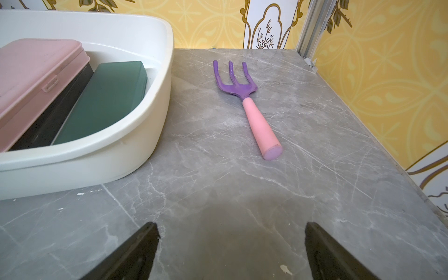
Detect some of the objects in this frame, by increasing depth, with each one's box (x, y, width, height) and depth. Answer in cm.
- white plastic bin: [0, 10, 173, 189], 13.1 cm
- purple pink hand rake: [213, 60, 70, 100], 19.0 cm
- green box: [53, 61, 94, 84], 22.4 cm

